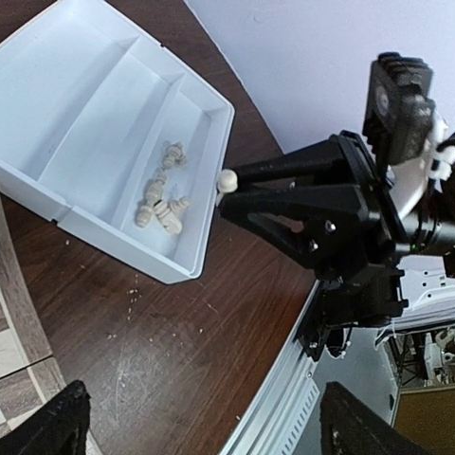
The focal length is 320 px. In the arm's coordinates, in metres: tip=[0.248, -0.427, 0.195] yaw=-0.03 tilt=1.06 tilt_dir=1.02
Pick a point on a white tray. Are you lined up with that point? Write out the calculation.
White tray: pixel (71, 113)
Going straight down, the gripper lands at: (60, 376)
Error right in the picture ≈ -0.033 m, ignoring height (the point only appears right of the landing spot because of the viewpoint)
Error up in the picture ≈ 0.243 m
Picture right, in the arm's axes = (cos(yaw), sin(yaw)) = (cos(-0.03), sin(-0.03)) = (1.000, -0.030)
Picture up, in the arm's axes = (-sin(yaw), cos(yaw)) = (0.030, 1.000)
Move = error right × picture right + error up × picture up = -0.033 × (1.000, -0.030) + 0.243 × (0.030, 1.000) = (-0.026, 0.244) m
Goal = tip + move = (0.248, -0.427) + (-0.026, 0.244) = (0.222, -0.183) m
Length of the move = √((-0.026)² + 0.244²) = 0.245 m
Lined up (within 0.02 m)? 0.245 ≥ 0.02, so no
